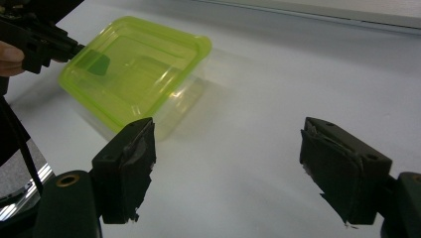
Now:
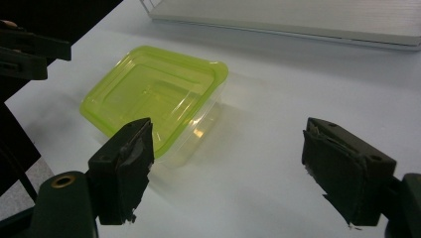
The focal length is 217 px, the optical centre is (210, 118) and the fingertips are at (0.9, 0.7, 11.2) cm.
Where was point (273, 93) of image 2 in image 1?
[260, 73]
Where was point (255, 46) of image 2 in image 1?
[244, 22]
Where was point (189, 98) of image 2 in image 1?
[170, 72]
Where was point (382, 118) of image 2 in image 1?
[384, 106]
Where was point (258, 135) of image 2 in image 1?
[242, 114]
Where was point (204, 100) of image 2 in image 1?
[185, 75]
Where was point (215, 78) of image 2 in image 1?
[198, 53]
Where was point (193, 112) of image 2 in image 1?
[174, 87]
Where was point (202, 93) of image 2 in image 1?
[183, 68]
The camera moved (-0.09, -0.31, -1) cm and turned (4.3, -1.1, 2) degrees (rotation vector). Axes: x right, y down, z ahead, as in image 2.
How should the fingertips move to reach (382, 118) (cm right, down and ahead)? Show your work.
Match in image 1: (384, 106)
Lens distortion: small
Without the rotation = (384, 106) rotated by (-4.3, 1.1, -2) degrees = (390, 116)
Shift in x = 390 − 382 = 8 px, too small to triangulate
Estimated depth ≈ 17.2 cm
Right of the camera ≈ 13.9 cm
Down from the camera ≈ 0.0 cm
Offset = (right, down, depth) − fingertips = (13.9, 0.0, 17.2) − (0.9, 0.7, 11.2) = (13.0, -0.7, 6.0) cm
Between the fingers? no
